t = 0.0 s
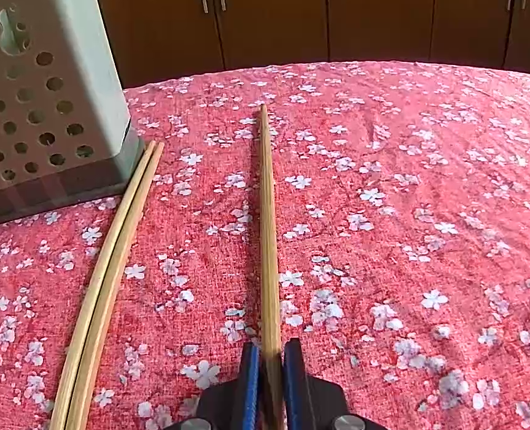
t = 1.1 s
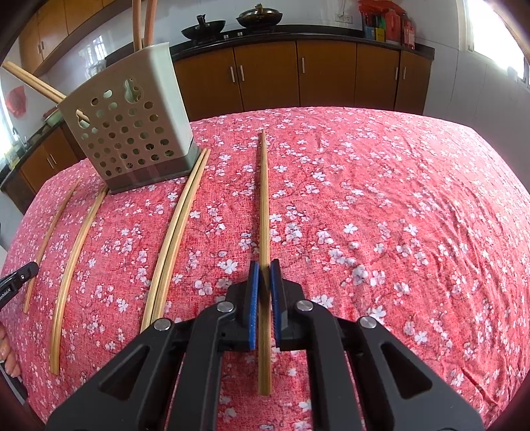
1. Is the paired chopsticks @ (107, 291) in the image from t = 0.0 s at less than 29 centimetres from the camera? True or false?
true
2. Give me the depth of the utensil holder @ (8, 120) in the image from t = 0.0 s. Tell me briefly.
Roughly 16.5 centimetres from the viewpoint.
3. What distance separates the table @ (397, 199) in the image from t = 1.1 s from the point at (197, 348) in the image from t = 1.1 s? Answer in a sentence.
I'd say 19.1 centimetres.
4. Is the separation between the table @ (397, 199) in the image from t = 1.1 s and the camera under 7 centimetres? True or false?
false
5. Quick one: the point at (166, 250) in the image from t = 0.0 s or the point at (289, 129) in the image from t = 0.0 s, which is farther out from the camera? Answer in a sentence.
The point at (289, 129) in the image from t = 0.0 s sits farther back.
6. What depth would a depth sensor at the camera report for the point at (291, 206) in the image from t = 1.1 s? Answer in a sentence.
The depth is 16.9 centimetres.
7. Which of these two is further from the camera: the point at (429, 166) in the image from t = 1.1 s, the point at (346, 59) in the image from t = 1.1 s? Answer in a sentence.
The point at (346, 59) in the image from t = 1.1 s is further away.
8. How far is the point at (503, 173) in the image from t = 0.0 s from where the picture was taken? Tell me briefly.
19.6 centimetres.
